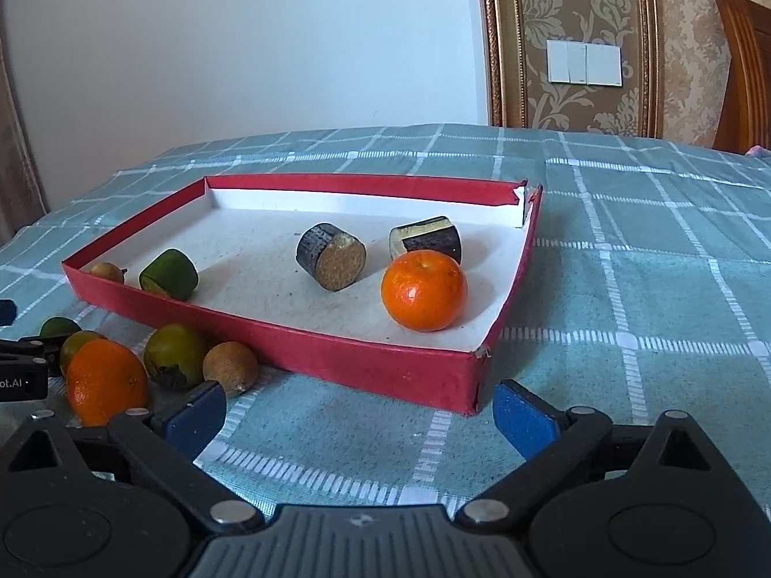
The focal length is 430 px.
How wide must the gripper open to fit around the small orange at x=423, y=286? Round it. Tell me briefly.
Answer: 0.04 m wide.
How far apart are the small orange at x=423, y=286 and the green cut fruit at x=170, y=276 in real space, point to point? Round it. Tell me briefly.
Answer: approx 0.16 m
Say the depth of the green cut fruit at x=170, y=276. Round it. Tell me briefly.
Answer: Roughly 0.26 m from the viewpoint.
